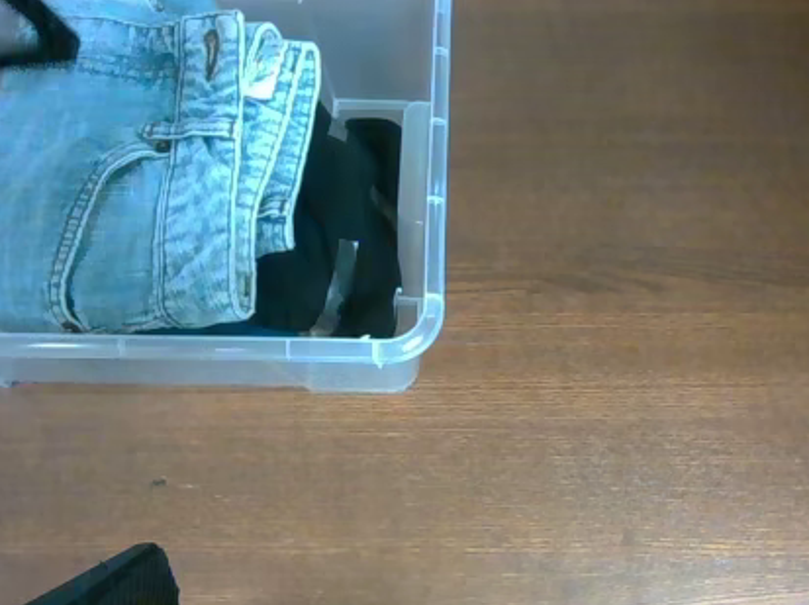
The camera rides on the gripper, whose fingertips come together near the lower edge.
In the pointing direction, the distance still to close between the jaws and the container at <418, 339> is 21.2 cm.
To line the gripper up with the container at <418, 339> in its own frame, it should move 3.0 cm to the left and 5.5 cm down.
